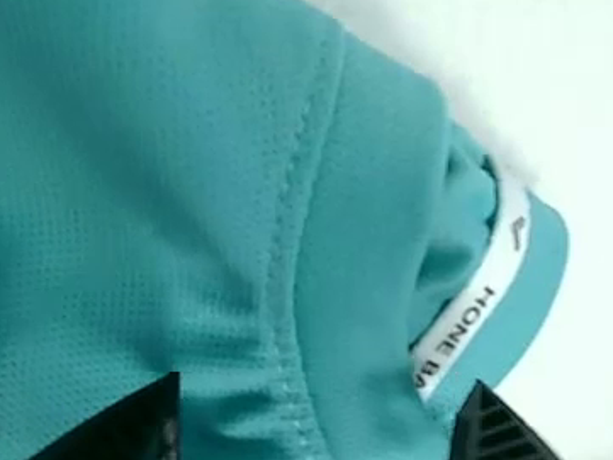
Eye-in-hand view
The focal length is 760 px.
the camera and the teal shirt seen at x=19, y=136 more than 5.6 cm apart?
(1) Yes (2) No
1
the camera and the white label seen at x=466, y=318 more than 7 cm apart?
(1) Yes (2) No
1
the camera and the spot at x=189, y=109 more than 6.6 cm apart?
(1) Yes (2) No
1
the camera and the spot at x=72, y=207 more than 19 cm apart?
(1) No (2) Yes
1
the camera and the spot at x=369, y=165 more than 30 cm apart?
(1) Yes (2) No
2
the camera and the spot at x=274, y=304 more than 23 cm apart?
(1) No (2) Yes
1
